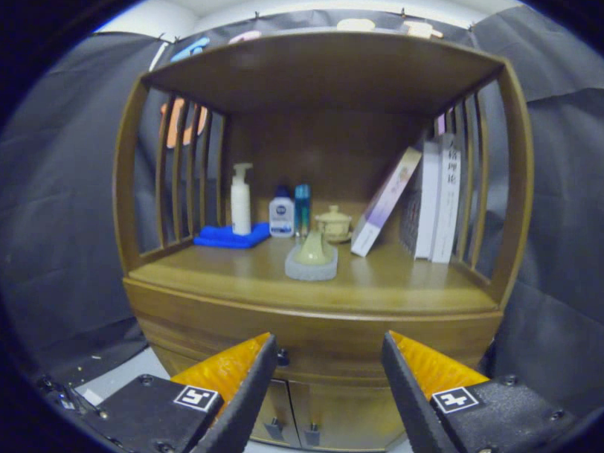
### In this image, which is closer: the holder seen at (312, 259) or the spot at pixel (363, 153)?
the holder seen at (312, 259)

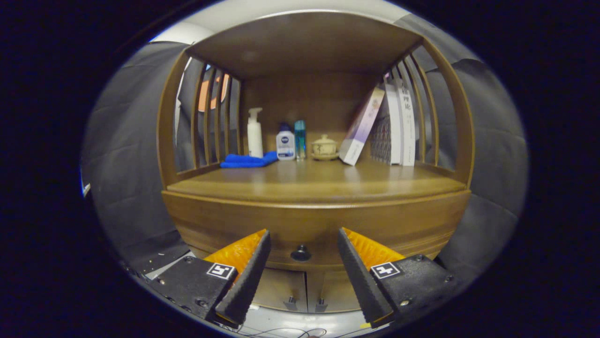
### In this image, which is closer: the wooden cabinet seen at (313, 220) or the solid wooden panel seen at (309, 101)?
the wooden cabinet

